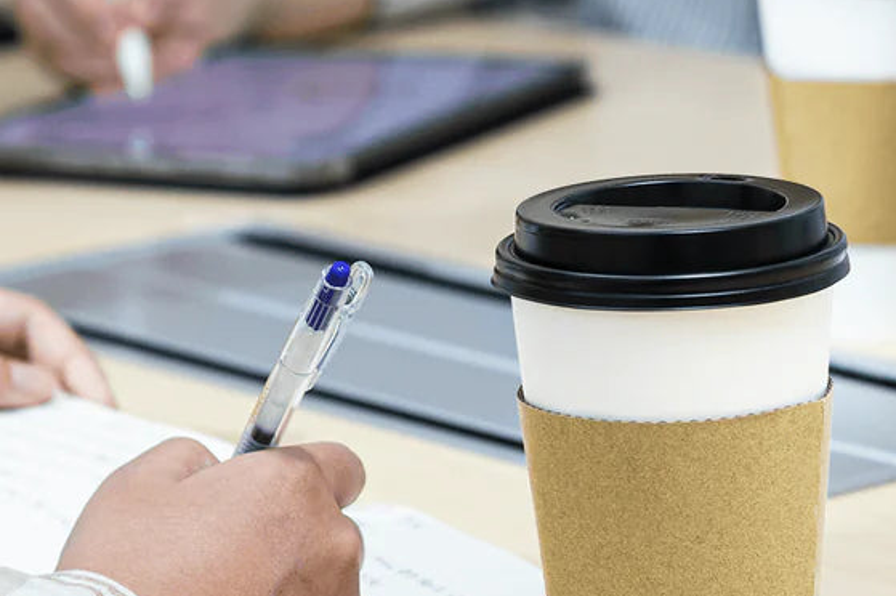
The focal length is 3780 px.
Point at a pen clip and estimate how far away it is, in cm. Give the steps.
Position in the image: (345, 311)
Endpoints: (311, 382), (367, 261)
Size in the image = √((367 - 311)² + (382 - 261)²) = 133 px
True size ≈ 3.4 cm
Distance = focal length × true size / size in the image = 3780 × 3.4 / 133 = 96.6 cm
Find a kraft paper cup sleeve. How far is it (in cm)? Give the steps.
Position in the image: (678, 521)
Endpoints: (539, 524), (823, 518)
Size in the image = √((823 - 539)² + (524 - 518)²) = 284 px
True size ≈ 6.8 cm
Distance = focal length × true size / size in the image = 3780 × 6.8 / 284 = 90.5 cm
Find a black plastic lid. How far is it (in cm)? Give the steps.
Position in the image: (672, 244)
Endpoints: (497, 250), (842, 236)
Size in the image = √((842 - 497)² + (250 - 236)²) = 345 px
True size ≈ 8.1 cm
Distance = focal length × true size / size in the image = 3780 × 8.1 / 345 = 88.7 cm
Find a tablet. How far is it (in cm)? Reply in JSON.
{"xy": [268, 122], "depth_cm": 162.7}
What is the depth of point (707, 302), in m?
0.876
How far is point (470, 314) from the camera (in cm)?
132.6
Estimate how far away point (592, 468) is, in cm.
89.9
